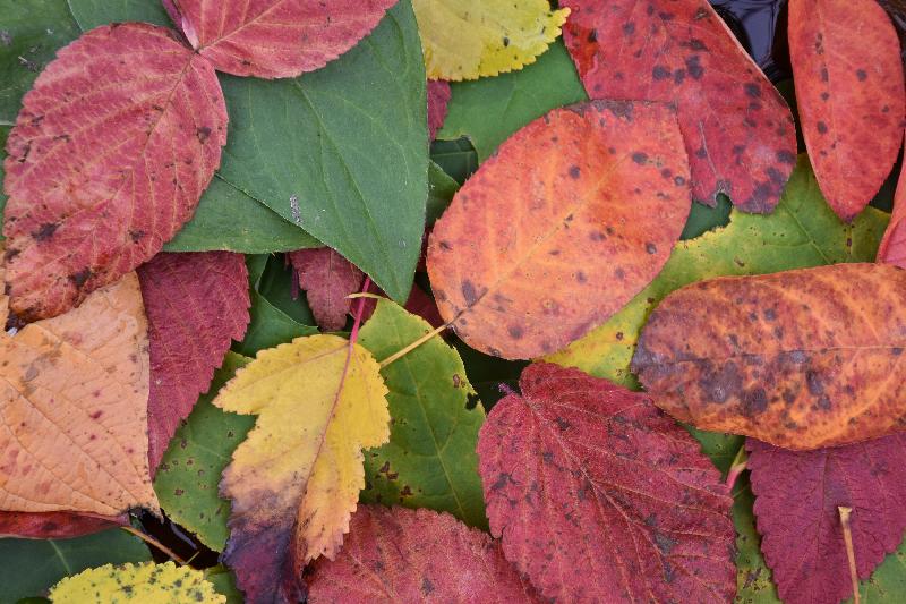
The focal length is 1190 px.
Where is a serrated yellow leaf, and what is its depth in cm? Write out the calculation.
Position in the image: (298, 456)
Edge pixels: (255, 601), (332, 335)
Apparent span = sqrt((332 - 255)**2 + (601 - 335)**2) = 277 px
Real span ~ 6.2 cm
Distance from the camera = focal length * real span / apparent span = 1190 * 6.2 / 277 = 26.6 cm
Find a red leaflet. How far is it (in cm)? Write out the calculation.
Position in the image: (603, 494)
Edge pixels: (494, 408), (732, 596)
Apparent span = sqrt((732 - 494)**2 + (596 - 408)**2) = 303 px
Real span ~ 7.0 cm
Distance from the camera = focal length * real span / apparent span = 1190 * 7.0 / 303 = 27.5 cm
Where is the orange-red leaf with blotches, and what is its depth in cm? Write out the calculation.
Position in the image: (560, 226)
Edge pixels: (455, 328), (675, 117)
Apparent span = sqrt((675 - 455)**2 + (328 - 117)**2) = 305 px
Real span ~ 6.9 cm
Distance from the camera = focal length * real span / apparent span = 1190 * 6.9 / 305 = 26.9 cm
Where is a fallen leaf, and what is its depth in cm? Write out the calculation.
Position in the image: (732, 255)
Edge pixels: (548, 360), (871, 207)
Apparent span = sqrt((871 - 548)**2 + (360 - 207)**2) = 357 px
Real span ~ 8.5 cm
Distance from the camera = focal length * real span / apparent span = 1190 * 8.5 / 357 = 28.3 cm
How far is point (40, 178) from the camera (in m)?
0.244
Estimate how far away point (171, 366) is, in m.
0.272
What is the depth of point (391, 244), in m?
0.265
